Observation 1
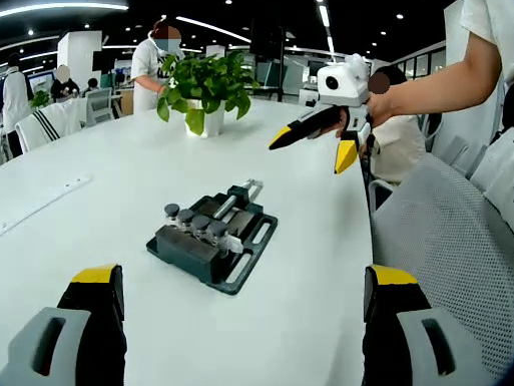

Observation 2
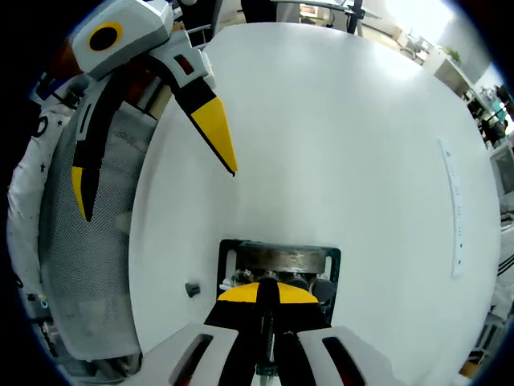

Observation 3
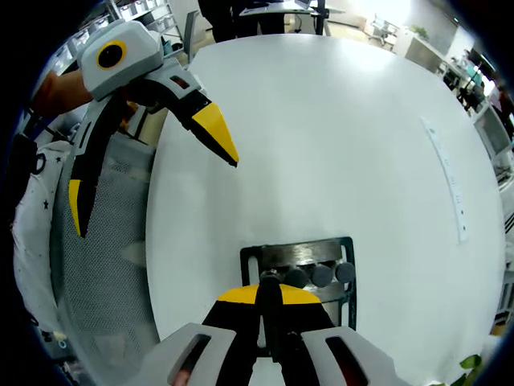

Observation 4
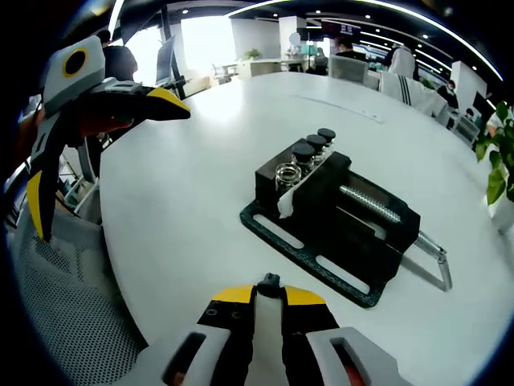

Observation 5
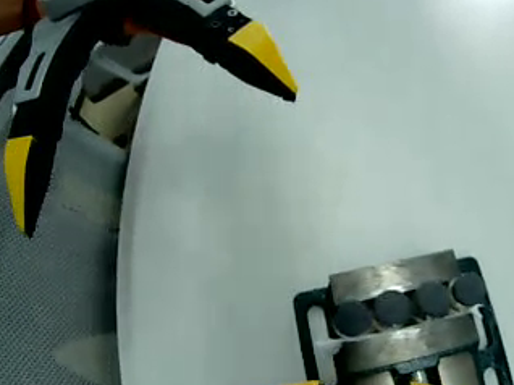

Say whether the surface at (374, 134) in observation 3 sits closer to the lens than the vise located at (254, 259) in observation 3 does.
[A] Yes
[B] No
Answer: B
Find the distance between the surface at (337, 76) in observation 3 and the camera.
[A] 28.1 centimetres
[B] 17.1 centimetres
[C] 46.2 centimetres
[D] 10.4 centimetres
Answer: A
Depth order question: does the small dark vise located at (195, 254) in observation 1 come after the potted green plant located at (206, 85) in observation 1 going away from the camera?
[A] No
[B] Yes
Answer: A
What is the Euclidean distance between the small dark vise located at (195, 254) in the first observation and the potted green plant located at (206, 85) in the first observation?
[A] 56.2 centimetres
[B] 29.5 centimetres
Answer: A
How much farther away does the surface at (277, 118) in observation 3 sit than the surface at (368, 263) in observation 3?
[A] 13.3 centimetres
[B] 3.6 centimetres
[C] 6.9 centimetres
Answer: C
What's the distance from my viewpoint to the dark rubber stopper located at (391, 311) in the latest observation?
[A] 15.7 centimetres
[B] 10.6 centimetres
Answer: A
